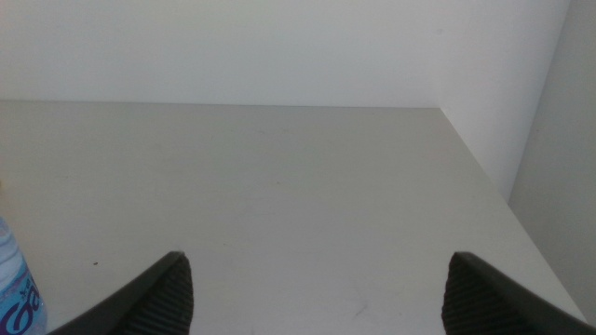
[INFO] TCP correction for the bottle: left: 17 centimeters, down: 10 centimeters
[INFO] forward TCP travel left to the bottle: 10 centimeters
